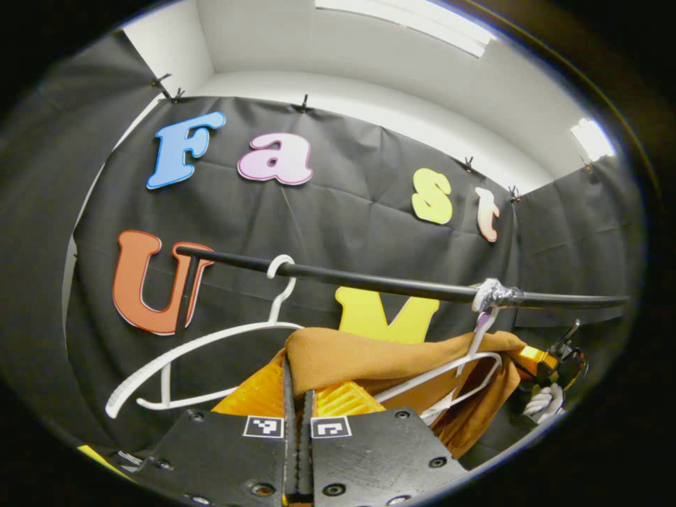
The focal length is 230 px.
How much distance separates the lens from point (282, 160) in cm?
56.9

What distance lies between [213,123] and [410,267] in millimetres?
782

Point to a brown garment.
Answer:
(386, 362)

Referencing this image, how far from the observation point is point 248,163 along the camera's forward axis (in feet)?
1.78

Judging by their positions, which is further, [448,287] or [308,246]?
[308,246]

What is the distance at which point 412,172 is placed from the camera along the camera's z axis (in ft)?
2.29

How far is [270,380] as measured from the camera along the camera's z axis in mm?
100

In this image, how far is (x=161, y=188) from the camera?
0.45m

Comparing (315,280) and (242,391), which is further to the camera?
(315,280)

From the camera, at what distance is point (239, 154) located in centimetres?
54.0

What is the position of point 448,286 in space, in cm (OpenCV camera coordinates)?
(9.6, 3.1, 17.7)

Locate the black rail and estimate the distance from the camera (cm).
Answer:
[386,283], 19.3 cm

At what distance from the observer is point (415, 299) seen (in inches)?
22.81

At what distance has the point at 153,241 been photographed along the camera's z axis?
420 millimetres

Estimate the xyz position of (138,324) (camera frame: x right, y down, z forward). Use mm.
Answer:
(-478, 201, 364)

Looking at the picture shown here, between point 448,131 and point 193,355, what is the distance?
1.69m

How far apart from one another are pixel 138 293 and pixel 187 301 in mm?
296

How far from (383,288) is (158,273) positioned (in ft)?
1.69

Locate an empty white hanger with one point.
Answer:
[189,360]

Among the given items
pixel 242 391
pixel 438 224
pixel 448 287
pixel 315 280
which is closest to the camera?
pixel 242 391
